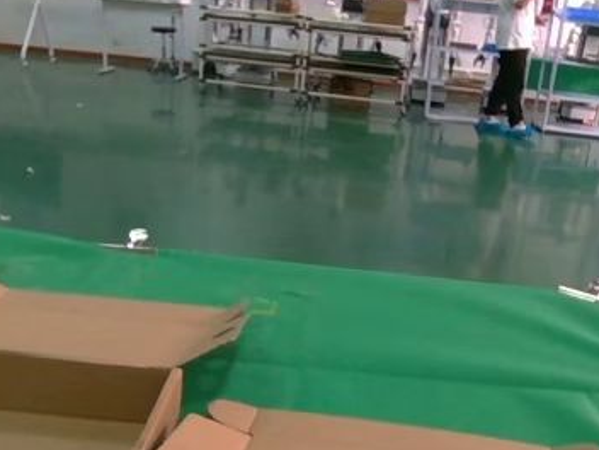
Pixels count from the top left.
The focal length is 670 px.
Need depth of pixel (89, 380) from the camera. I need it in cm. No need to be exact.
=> 52 cm
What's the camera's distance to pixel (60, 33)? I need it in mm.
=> 6908 mm
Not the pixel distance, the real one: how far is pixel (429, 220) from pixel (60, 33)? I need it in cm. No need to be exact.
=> 484 cm
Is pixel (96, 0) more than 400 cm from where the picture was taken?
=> Yes
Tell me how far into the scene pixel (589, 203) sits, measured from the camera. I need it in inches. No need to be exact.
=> 169 in
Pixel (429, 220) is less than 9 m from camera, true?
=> Yes
